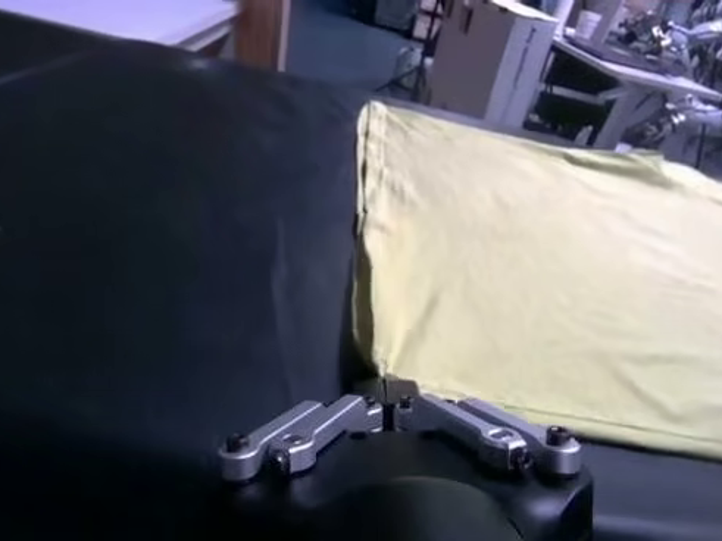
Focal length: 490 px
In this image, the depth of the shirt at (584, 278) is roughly 37 centimetres.
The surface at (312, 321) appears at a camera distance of 27 centimetres.
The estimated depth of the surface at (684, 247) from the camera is 46 centimetres.
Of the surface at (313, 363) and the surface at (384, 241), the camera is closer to the surface at (313, 363).
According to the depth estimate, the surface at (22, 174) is 33 centimetres from the camera.
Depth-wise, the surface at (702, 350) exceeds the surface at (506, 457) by 16 centimetres.
